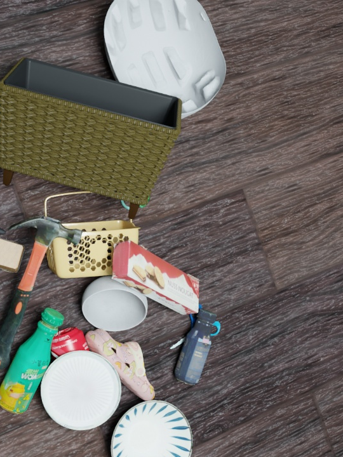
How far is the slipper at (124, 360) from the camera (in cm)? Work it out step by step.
Opposite edges: (88, 331), (153, 398)
Actual span parallel to the image plane ≈ 19.5 cm
Apparent span = √((153 − 88)² + (398 − 331)²) = 93 px
Focal length ≈ 580 px
Distance from the camera = focal length × actual span / apparent span = 580 × 19.5 / 93 = 121.6 cm
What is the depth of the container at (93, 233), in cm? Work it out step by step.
Opposite edges: (52, 241), (138, 241)
Actual span parallel to the image plane ≈ 17.6 cm
Apparent span = 138 − 52 = 86 px
Distance from the camera = focal length × actual span / apparent span = 580 × 17.6 / 86 = 118.7 cm
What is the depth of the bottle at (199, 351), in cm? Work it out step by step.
Opposite edges: (210, 311), (182, 382)
Actual span parallel to the image plane ≈ 16.3 cm
Apparent span = √((210 − 182)² + (382 − 311)²) = 76 px
Distance from the camera = focal length × actual span / apparent span = 580 × 16.3 / 76 = 124.4 cm
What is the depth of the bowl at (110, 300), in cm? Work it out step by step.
Opposite edges: (81, 304), (148, 304)
Actual span parallel to the image plane ≈ 13.7 cm
Apparent span = 148 − 81 = 67 px
Distance from the camera = focal length × actual span / apparent span = 580 × 13.7 / 67 = 118.6 cm
